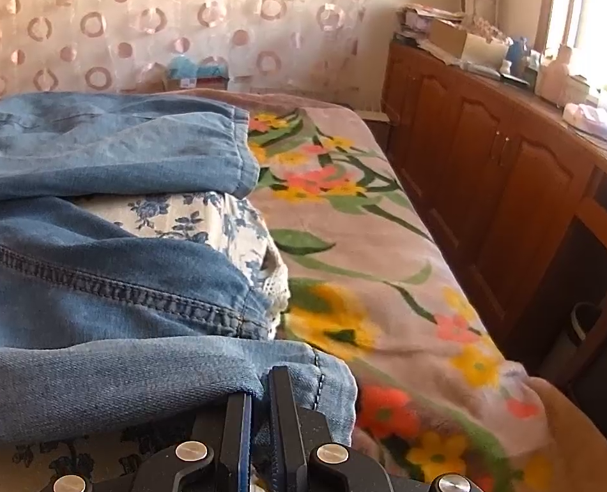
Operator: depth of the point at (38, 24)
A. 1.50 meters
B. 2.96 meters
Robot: A. 1.50 meters
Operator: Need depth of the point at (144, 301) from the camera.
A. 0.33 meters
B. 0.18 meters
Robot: B. 0.18 meters
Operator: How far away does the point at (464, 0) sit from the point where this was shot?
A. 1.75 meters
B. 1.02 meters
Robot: A. 1.75 meters
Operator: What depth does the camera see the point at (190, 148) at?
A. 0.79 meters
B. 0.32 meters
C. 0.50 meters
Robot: B. 0.32 meters
